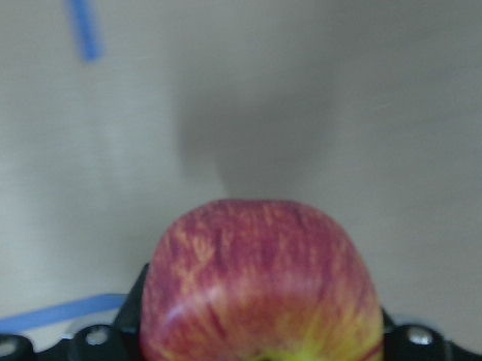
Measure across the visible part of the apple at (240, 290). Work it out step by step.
Real size ≈ 5.4 cm
Endpoints: (144, 290), (374, 290)
Size in the image = 374 − 144 = 230 px
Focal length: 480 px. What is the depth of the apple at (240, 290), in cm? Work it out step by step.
Depth = focal length × real size / size in the image = 480 × 5.4 / 230 = 11.3 cm
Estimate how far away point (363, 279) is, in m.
0.111
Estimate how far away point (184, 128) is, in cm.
23.4
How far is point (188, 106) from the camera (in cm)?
23.2
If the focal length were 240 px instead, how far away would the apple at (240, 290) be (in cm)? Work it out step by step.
Depth = focal length × real size / size in the image = 240 × 5.4 / 230 = 5.6 cm
